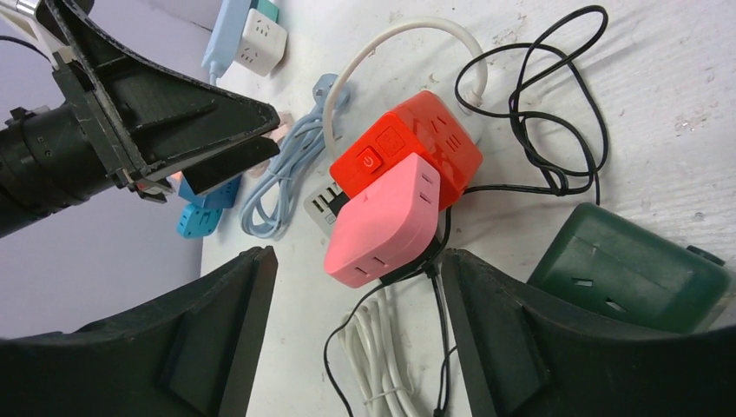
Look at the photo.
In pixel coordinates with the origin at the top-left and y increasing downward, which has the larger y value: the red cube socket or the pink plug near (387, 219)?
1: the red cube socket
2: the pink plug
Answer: 2
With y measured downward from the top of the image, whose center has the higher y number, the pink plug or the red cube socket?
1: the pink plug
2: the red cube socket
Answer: 1
